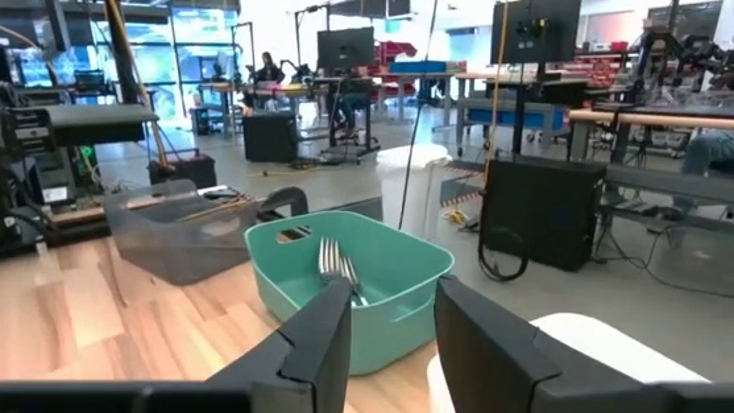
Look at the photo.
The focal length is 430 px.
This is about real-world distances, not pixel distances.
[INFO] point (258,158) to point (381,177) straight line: 9 feet
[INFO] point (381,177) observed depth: 8 feet
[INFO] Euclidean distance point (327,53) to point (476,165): 5 feet
